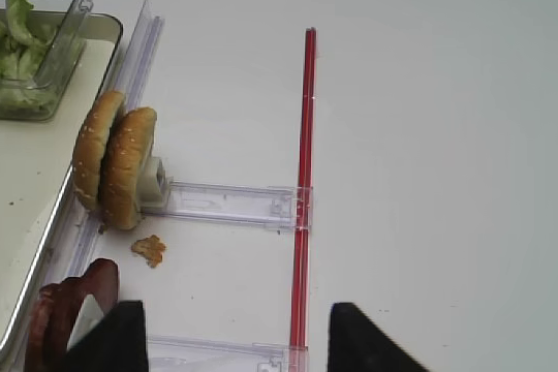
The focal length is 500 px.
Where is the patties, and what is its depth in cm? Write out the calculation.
Pixel: (61, 315)
Endpoints: (27, 347), (114, 262)
Size in pixels = sqrt((114 - 27)**2 + (347 - 262)**2) = 122 px
True size ~ 7.1 cm
Depth = focal length * true size / size in pixels = 500 * 7.1 / 122 = 29.1 cm
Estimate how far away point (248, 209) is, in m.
0.400
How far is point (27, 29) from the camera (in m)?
0.486
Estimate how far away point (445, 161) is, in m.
0.425
